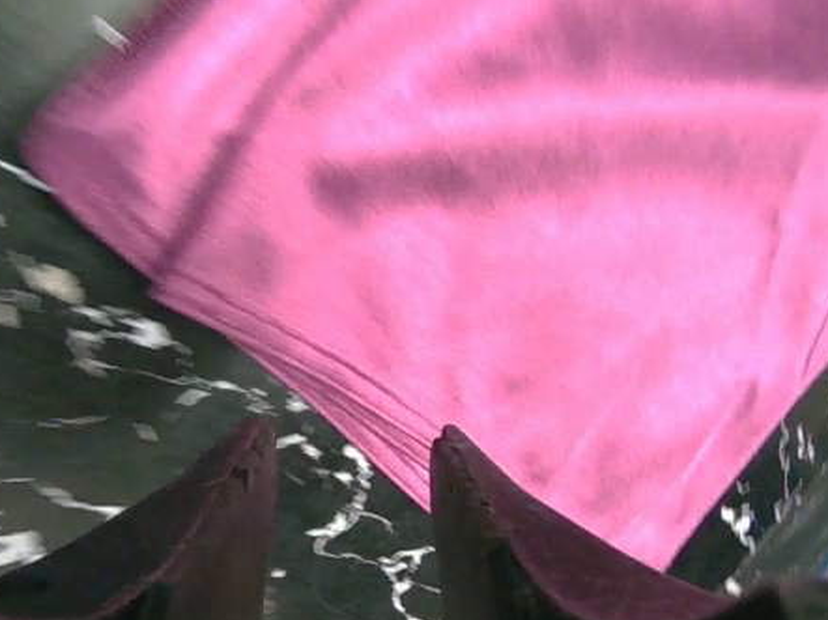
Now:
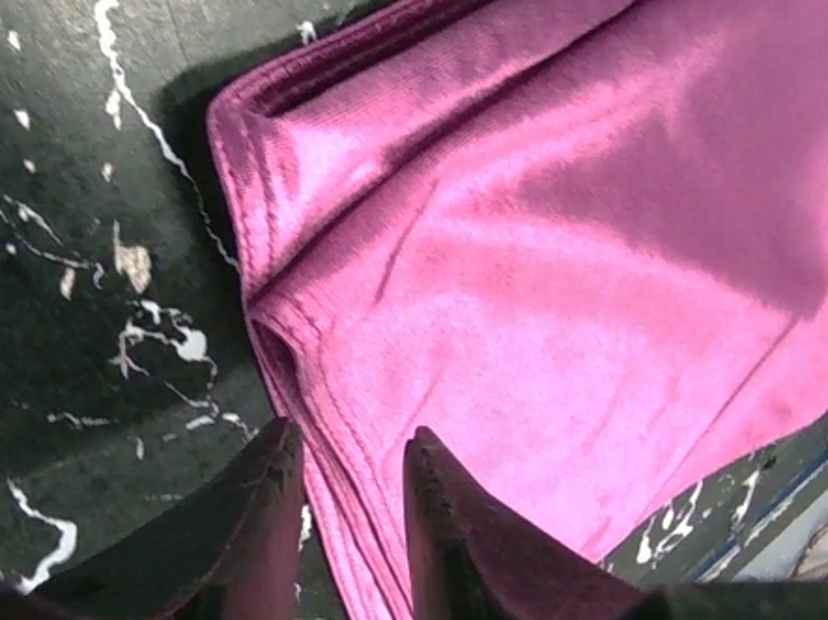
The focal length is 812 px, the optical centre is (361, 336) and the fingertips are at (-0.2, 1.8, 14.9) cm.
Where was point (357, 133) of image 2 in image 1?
[192, 98]
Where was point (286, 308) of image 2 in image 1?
[193, 289]
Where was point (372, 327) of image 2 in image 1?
[323, 270]
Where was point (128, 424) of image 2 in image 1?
[124, 415]
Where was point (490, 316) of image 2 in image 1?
[465, 218]
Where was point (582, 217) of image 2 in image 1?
[516, 84]
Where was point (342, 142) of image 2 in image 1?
[180, 113]
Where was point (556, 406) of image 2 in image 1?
[612, 284]
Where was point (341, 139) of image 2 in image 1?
[176, 110]
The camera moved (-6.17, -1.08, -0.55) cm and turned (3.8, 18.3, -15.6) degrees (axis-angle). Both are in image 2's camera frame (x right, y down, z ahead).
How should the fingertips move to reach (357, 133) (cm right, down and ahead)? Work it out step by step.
Same point in image 1: (192, 98)
Lens distortion: small
Corrected for the turn = (192, 98) rotated by (-3.8, -18.3, 15.6) degrees = (-24, 55)
Parallax in x = -24 - 357 = -381 px
Pixels from centre = -24 - 361 = -385 px
Depth = (focal length · move right - pixels from centre · move ahead) / parallax = (812 · (-6.17) - (-385) · (-0.55)) / (-381) = (-5010.04 - 211.75) / (-381) = -5221.79 / (-381) = 13.7 cm
Right of the camera = (x - centre x) · depth / focal length = (357 - 361) · 13.7 / 812 = -0.1 cm
Down from the camera = (y - centre y) · depth / focal length = (133 - 336) · 13.7 / 812 = -3.4 cm
Offset = (right, down, depth) - fingertips = (-0.1, -3.4, 13.7) - (-0.2, 1.8, 14.9) = (0.1, -5.2, -1.2) cm
Between the fingers? no
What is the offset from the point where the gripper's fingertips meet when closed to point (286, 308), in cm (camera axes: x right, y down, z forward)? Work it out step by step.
Same point in image 1: (193, 289)
Lens distortion: small
Corrected for the turn = (193, 289) rotated by (-3.8, -18.3, 15.6) degrees = (-88, 253)
Parallax in x = -88 - 286 = -374 px
Pixels from centre = -88 - 361 = -449 px
Depth = (focal length · move right - pixels from centre · move ahead) / parallax = (812 · (-6.17) - (-449) · (-0.55)) / (-374) = (-5010.04 - 246.95) / (-374) = -5256.99 / (-374) = 14.1 cm
Right of the camera = (x - centre x) · depth / focal length = (286 - 361) · 14.1 / 812 = -1.3 cm
Down from the camera = (y - centre y) · depth / focal length = (308 - 336) · 14.1 / 812 = -0.5 cm
Offset = (right, down, depth) - fingertips = (-1.3, -0.5, 14.1) - (-0.2, 1.8, 14.9) = (-1.1, -2.3, -0.8) cm
Between the fingers? no
